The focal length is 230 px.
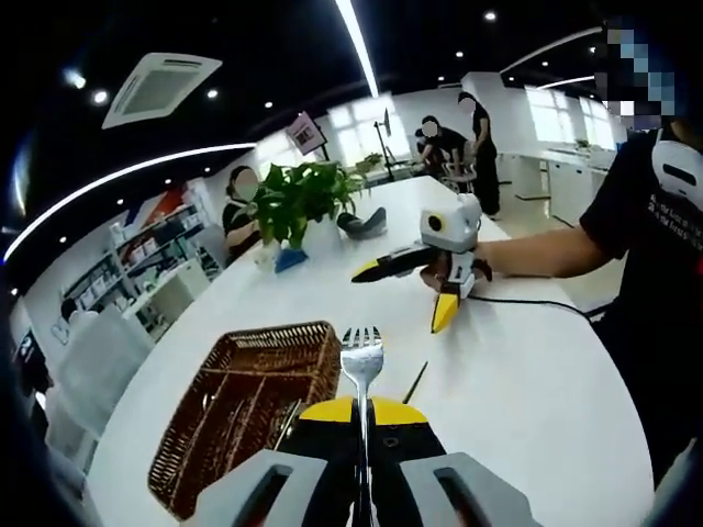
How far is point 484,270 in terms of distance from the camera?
0.306 metres

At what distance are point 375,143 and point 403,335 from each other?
15.018 feet

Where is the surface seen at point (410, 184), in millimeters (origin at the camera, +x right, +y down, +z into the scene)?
(318, -659, 1441)

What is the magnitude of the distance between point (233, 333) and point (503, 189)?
4.420 metres

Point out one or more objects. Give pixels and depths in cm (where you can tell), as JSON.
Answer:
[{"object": "potted plant", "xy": [297, 203], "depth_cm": 58.7}, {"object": "wicker cutlery basket", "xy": [244, 408]}, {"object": "silver fork", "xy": [363, 352], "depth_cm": 13.2}]

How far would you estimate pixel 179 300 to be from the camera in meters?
2.250

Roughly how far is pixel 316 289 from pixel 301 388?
30.4 centimetres

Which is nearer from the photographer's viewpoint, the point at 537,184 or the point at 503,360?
the point at 503,360

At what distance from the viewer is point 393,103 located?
3570 mm

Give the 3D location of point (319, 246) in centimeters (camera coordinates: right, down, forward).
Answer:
(-13.7, -11.6, 71.8)

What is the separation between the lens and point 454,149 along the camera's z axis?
2.610 m

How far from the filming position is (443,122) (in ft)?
11.980

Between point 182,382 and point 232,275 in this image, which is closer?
point 182,382

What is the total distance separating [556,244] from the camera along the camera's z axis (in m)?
0.311

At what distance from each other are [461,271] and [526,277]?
18.1cm

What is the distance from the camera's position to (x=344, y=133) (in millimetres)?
3914

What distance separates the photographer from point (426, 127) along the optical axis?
254.4cm

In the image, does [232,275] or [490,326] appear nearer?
[490,326]
